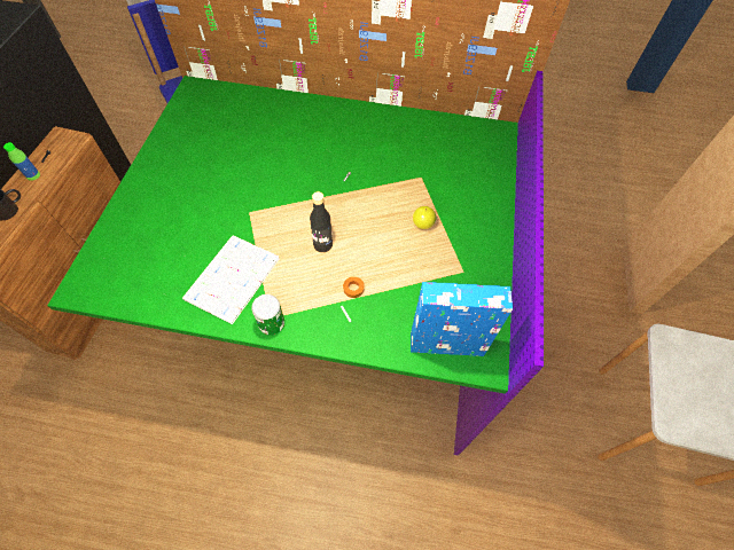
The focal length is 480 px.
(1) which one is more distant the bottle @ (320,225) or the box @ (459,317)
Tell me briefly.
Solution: My answer is the bottle.
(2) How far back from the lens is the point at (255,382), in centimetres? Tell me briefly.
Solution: Roughly 212 cm.
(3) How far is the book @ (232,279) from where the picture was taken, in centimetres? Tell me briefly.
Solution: I'd say 142 cm.
